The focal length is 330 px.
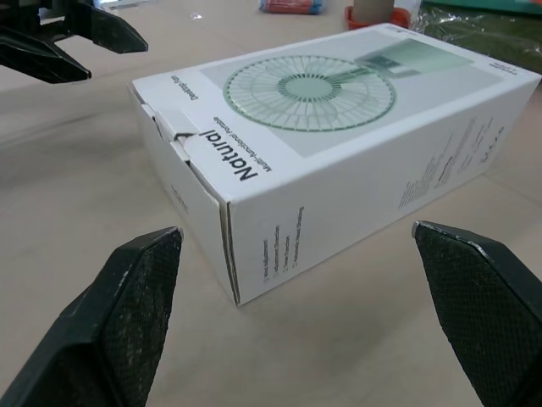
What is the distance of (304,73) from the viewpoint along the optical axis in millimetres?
226

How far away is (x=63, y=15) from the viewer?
0.794 feet

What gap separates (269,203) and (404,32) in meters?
0.23

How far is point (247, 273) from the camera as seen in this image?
0.17 metres

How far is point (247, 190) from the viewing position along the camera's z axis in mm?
141

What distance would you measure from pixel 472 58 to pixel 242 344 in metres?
0.25

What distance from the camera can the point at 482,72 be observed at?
0.746ft

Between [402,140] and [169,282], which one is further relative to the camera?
[402,140]

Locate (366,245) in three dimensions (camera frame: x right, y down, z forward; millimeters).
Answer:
(61, 28, 220)

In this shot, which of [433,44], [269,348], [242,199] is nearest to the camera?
[242,199]

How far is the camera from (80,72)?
214 millimetres

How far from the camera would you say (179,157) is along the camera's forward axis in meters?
0.16

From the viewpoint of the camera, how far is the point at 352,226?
20.1 centimetres

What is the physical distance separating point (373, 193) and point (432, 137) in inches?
1.85

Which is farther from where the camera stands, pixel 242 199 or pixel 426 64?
pixel 426 64

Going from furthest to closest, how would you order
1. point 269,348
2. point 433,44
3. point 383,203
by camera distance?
1. point 433,44
2. point 383,203
3. point 269,348

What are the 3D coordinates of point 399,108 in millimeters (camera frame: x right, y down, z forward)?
(72, -55, 191)

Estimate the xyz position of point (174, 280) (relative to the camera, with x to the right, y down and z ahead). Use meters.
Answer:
(-0.027, 0.021, 0.093)

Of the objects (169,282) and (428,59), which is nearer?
(169,282)

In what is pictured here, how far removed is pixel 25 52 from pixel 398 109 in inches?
8.82

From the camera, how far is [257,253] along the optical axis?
0.17 metres

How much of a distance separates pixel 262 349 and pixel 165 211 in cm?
12.4

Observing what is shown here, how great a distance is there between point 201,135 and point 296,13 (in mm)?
523
